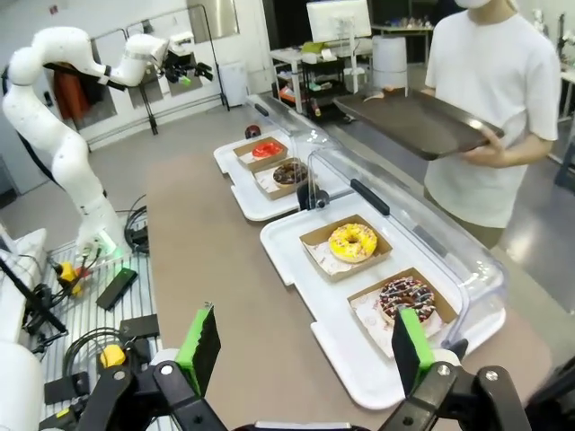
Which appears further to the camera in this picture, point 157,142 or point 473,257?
point 157,142

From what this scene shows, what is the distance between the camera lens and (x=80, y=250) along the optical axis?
923 mm

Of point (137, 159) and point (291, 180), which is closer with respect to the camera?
point (291, 180)

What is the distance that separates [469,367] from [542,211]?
205.6 centimetres

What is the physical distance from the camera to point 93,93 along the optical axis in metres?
3.47

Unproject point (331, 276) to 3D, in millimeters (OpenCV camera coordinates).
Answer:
(80, 98, 594)

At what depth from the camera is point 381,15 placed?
3.51 metres

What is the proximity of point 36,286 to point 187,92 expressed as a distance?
3.76 metres

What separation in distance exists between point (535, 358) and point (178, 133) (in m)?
3.94

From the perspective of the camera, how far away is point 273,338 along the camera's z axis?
538 mm

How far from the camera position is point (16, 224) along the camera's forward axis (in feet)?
9.17

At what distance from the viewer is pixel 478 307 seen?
361 millimetres

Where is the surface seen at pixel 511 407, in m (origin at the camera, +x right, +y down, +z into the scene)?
(0.062, 0.051, 0.065)

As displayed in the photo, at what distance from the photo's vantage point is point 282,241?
0.70m

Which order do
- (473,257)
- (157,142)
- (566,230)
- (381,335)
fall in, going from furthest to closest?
(157,142) → (566,230) → (381,335) → (473,257)

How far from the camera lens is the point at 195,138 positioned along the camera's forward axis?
11.332 feet

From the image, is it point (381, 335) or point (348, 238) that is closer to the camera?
point (381, 335)

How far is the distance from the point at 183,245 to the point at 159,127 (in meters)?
3.75

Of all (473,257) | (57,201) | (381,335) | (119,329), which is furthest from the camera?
(57,201)

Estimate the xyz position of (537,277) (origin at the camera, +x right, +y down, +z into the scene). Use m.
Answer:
(1.394, 0.303, 1.444)

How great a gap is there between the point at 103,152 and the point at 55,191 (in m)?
0.84

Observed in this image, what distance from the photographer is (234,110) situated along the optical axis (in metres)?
3.94

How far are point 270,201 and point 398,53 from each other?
2970mm
